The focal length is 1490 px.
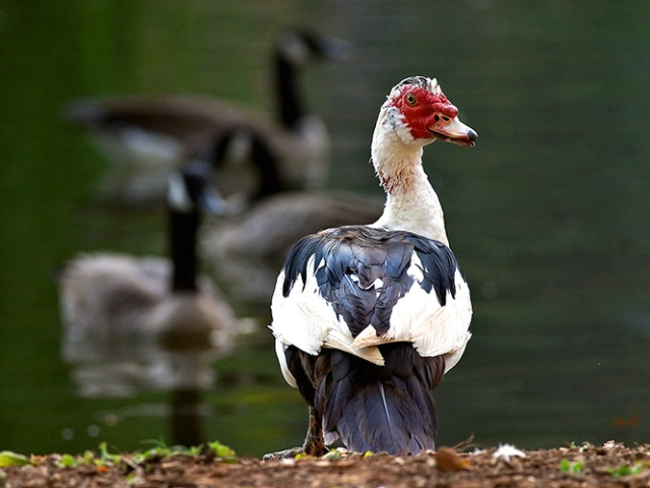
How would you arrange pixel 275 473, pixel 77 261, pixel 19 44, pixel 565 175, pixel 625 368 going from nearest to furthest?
pixel 275 473 < pixel 625 368 < pixel 77 261 < pixel 565 175 < pixel 19 44

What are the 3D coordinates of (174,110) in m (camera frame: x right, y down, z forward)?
(-2.27, -2.01, 22.39)

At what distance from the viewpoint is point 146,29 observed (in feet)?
105

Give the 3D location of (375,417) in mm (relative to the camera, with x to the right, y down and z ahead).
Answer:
(178, 613, 5264)

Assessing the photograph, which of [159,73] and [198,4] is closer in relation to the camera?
[159,73]

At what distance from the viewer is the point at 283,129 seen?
77.4 ft

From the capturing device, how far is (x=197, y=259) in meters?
14.4

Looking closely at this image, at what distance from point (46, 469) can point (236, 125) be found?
1688cm

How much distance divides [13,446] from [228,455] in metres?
5.93

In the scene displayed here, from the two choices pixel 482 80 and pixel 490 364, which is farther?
pixel 482 80

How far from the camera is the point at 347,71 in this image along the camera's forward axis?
27.6m

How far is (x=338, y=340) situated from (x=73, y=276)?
949 cm

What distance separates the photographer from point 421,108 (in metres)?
6.41

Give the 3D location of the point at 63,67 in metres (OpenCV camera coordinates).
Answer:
(-5.07, -3.41, 28.77)

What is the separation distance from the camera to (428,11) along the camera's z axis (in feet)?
117

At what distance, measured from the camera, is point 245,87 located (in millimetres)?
27925

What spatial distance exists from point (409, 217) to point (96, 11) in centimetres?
2744

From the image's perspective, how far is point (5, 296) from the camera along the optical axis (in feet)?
49.1

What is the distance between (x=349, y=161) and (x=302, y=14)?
1303cm

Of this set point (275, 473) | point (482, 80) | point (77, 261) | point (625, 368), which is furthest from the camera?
point (482, 80)

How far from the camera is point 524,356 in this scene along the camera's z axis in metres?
12.5

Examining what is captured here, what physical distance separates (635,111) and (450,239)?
292 inches

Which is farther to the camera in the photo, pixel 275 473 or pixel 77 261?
pixel 77 261
